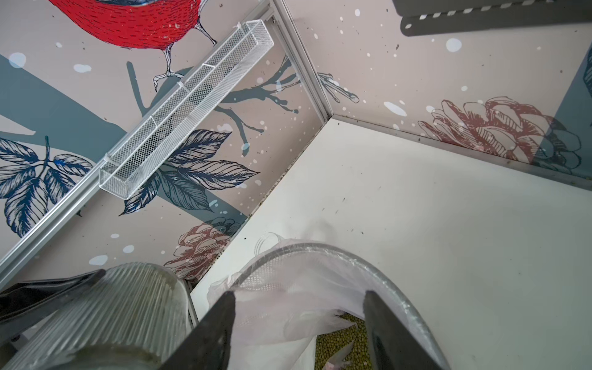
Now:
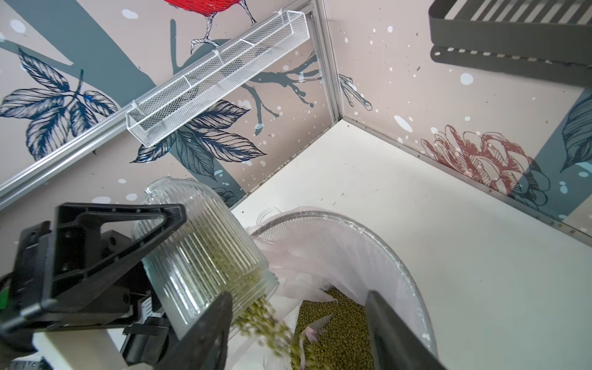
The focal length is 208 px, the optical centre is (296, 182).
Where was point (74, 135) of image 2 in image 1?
[54, 202]
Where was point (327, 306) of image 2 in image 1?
[346, 333]
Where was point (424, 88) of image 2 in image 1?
[409, 66]
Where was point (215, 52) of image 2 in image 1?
[180, 83]
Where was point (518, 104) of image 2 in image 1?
[521, 59]
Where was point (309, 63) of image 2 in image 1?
[284, 69]
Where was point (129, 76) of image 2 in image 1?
[96, 130]
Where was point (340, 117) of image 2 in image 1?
[329, 115]
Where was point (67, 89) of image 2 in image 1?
[36, 159]
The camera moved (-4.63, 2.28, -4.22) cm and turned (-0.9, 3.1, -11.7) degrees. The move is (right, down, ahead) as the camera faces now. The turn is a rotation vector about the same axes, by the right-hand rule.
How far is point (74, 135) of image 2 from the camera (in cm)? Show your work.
In image 1: (54, 202)
Lens distortion: small
Without the rotation = (54, 202) rotated by (0.9, -3.1, 11.7) degrees = (27, 146)
Parallax in x = 27 - 74 = -47 px
Pixels from centre = 27 - 296 = -269 px
Depth = (focal length * move right - pixels from centre * move ahead) / parallax = (208 * (-4.63) - (-269) * (-4.22)) / (-47) = (-963.04 - 1135.18) / (-47) = -2098.22 / (-47) = 44.6 cm
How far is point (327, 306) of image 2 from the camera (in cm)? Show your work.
In image 1: (346, 333)
Lens distortion: small, but non-square pixels can throw off triangulation
Depth ~ 41.9 cm
